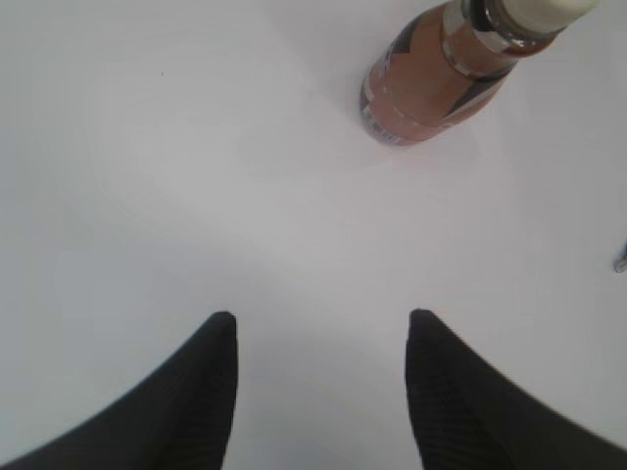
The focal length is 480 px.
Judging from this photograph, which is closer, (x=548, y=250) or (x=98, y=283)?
(x=98, y=283)

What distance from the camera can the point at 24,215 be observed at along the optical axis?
0.27 meters

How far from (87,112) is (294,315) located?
0.17m

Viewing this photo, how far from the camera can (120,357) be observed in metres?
0.27

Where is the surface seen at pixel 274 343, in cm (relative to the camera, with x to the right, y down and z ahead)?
(-2.3, 7.4, 28.9)

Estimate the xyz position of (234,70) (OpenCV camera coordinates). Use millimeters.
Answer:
(-48, -90, 292)

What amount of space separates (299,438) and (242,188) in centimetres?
15.3

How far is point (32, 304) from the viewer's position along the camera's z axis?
0.872 feet

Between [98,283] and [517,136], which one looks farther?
[517,136]

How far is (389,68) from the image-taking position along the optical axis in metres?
0.24

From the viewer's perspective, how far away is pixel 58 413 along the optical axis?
0.870 feet

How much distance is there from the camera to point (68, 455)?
2.50 inches

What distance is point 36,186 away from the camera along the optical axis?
0.27 m

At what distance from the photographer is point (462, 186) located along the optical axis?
0.32 m

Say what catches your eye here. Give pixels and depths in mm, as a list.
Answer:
- bottle [451,69]: 207 mm

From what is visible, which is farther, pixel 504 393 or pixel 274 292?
pixel 274 292

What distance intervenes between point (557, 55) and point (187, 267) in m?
0.28

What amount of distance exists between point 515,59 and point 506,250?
16.2 centimetres
